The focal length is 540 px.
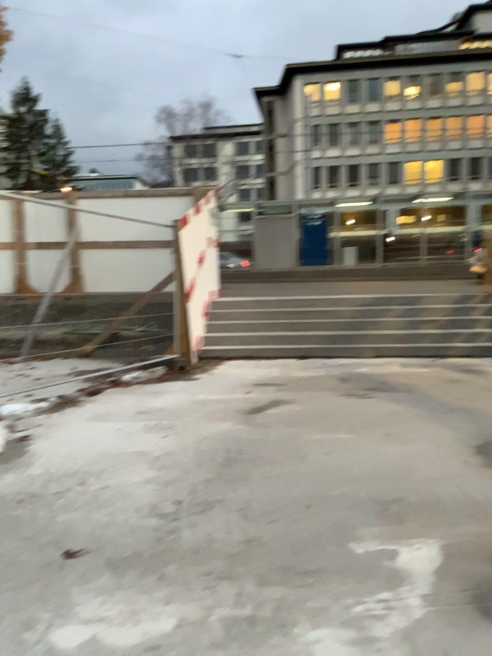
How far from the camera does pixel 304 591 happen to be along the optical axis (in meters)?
2.37

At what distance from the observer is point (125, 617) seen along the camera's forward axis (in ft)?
7.34

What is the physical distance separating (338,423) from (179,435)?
1.32 meters

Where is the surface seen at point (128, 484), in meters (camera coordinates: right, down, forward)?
(-0.75, 1.05, 3.51)

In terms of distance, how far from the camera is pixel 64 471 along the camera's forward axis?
375cm

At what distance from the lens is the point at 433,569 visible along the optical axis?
98.5 inches

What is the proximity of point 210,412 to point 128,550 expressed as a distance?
7.44ft

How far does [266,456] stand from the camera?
3908 mm

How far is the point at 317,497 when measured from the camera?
3.26 meters

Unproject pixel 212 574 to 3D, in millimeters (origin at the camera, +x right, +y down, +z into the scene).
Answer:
(-149, 1173, 2523)

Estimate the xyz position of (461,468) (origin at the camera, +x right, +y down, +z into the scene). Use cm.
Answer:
(142, 97, 358)

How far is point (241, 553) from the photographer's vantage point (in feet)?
8.82

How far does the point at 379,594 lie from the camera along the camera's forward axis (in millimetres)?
2336

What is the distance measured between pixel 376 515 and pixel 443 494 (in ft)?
1.63

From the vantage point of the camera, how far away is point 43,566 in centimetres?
263

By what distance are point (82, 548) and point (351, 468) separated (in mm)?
1774
